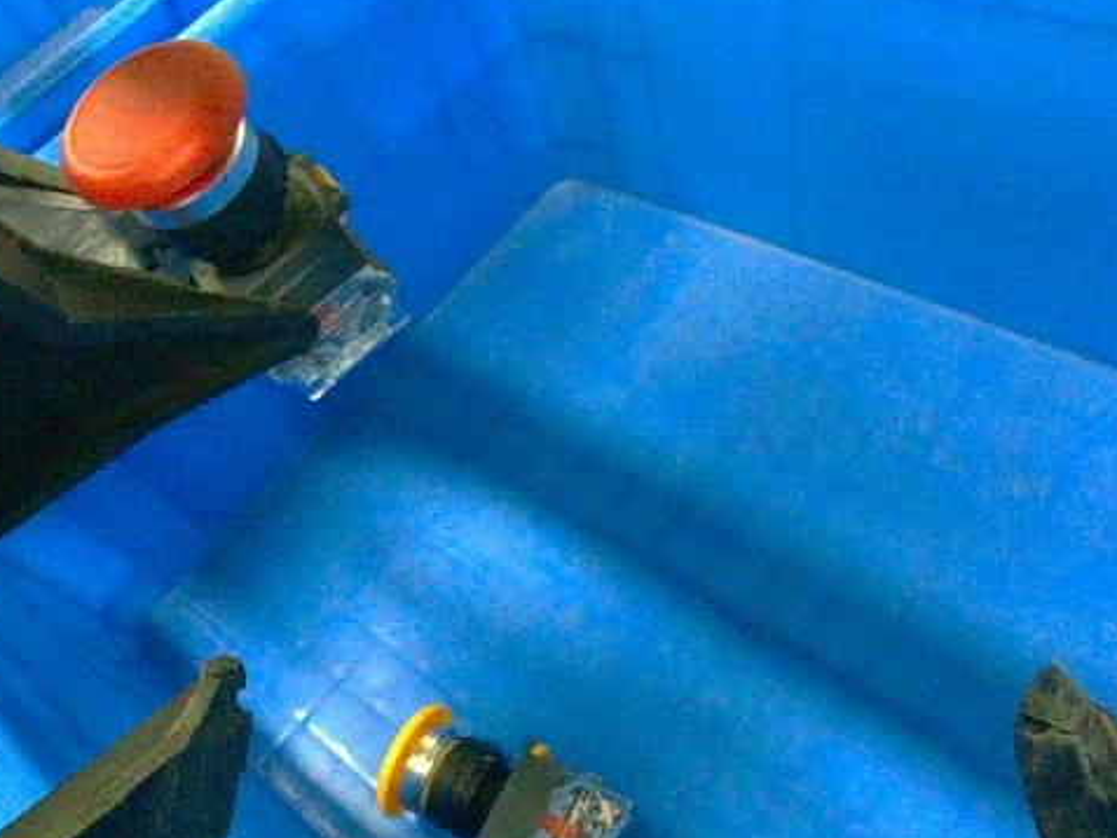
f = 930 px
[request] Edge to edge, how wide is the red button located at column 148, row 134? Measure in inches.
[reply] About 1.5 inches across.
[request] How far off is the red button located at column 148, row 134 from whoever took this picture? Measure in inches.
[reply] 6.6 inches or so.
